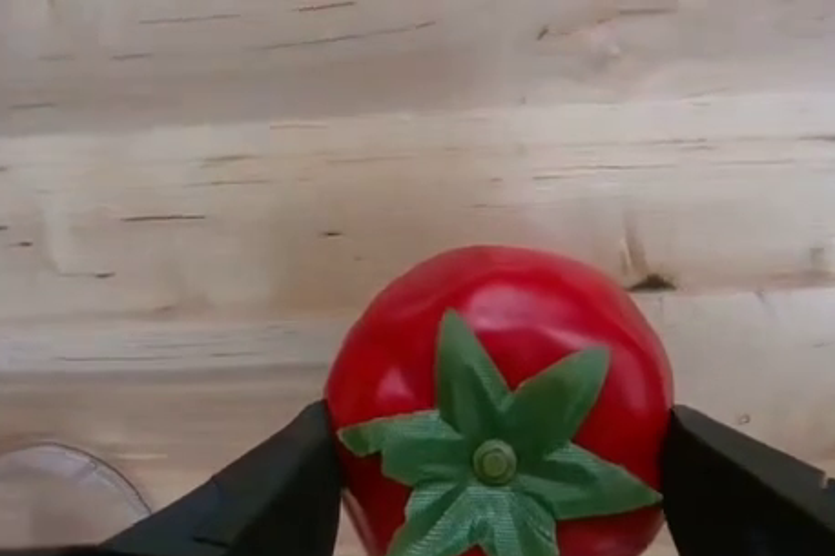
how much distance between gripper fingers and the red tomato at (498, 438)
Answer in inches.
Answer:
0.8 in
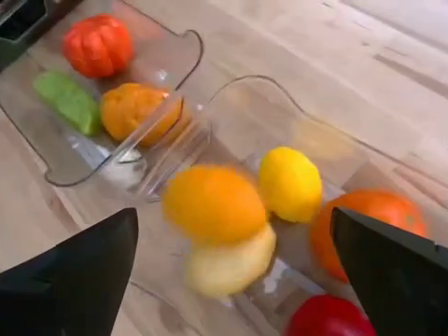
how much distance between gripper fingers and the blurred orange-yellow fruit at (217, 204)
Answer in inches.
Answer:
3.2 in
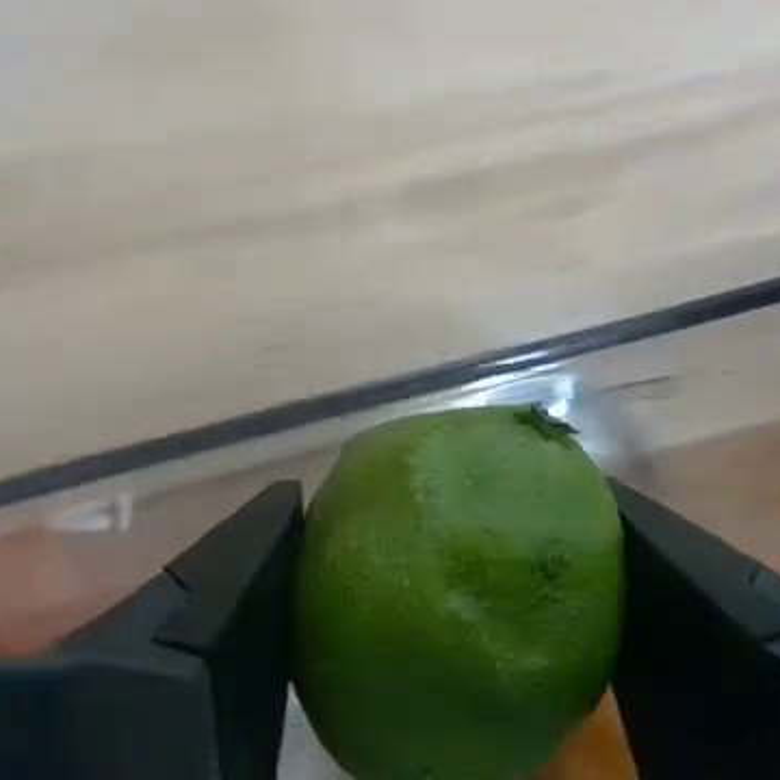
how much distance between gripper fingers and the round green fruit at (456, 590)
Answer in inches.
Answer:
1.2 in
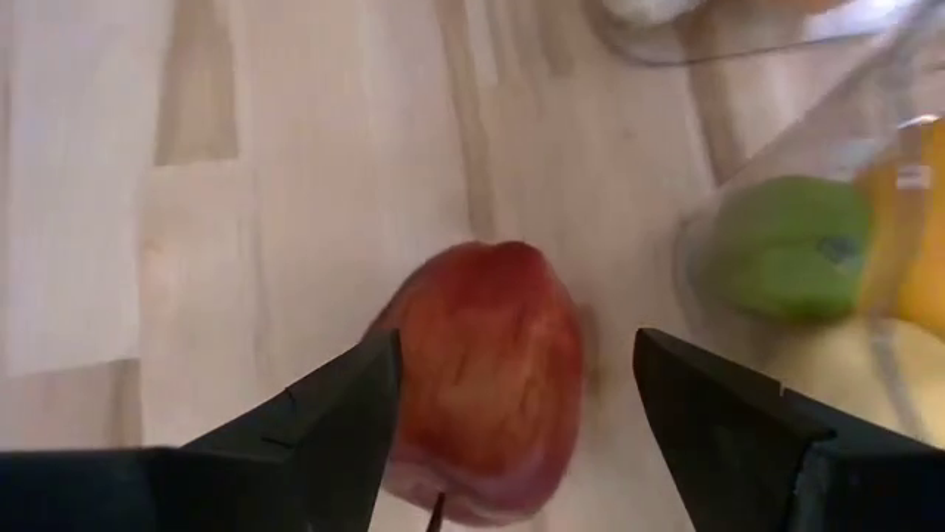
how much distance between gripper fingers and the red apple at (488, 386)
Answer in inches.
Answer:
0.5 in
